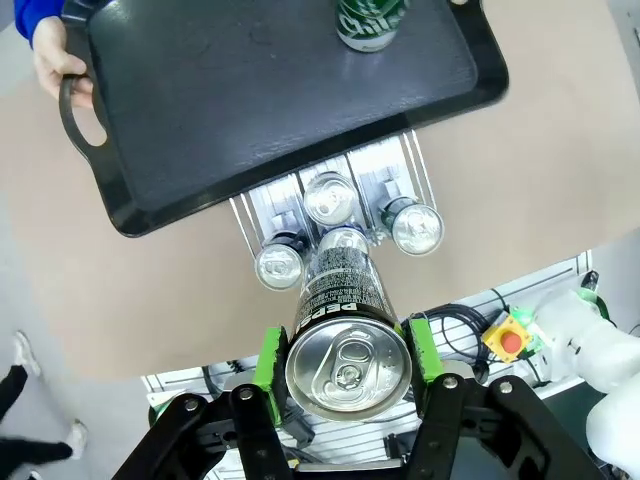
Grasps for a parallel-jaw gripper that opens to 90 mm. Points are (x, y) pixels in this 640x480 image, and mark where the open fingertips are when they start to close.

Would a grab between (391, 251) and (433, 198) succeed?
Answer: Yes

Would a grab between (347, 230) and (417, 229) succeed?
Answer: No

